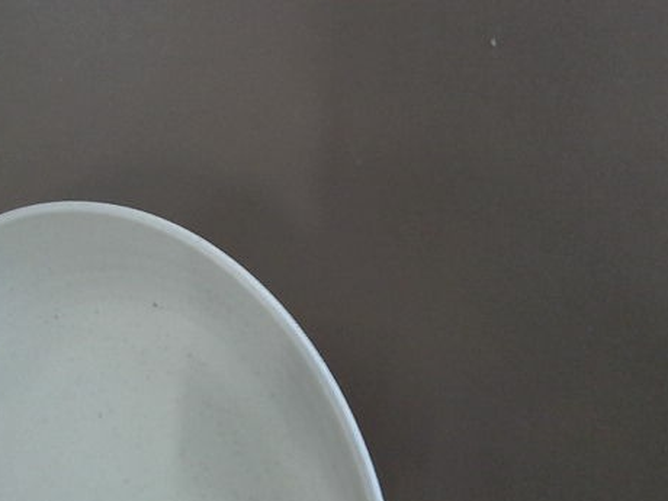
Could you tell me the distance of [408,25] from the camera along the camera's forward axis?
21.6cm

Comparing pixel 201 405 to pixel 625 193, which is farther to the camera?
pixel 201 405

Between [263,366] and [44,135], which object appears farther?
[44,135]

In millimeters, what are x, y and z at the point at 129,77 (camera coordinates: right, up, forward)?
(-80, 68, 261)

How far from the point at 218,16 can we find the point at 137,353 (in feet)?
0.415

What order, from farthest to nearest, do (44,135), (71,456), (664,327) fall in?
(44,135) → (71,456) → (664,327)

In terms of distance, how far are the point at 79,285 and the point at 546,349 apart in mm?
144

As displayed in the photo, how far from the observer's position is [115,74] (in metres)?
0.265

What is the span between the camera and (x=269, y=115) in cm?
23.3

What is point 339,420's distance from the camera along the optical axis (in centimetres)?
19.2

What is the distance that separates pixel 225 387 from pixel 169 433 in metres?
0.024

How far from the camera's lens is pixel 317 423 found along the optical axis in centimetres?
19.4

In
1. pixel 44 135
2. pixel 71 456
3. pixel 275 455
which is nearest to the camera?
pixel 275 455

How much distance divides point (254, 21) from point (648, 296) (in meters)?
0.160

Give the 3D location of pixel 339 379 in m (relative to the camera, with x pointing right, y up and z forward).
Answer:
(0.002, -0.040, 0.207)

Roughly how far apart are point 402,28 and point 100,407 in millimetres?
156

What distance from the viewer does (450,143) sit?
20.5 centimetres

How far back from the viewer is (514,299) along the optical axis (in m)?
0.190

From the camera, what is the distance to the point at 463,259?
19.7 centimetres

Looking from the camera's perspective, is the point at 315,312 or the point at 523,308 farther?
the point at 315,312

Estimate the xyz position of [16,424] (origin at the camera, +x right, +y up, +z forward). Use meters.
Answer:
(-0.107, -0.059, 0.227)

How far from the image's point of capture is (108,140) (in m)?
0.261

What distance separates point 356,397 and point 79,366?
9.0 centimetres
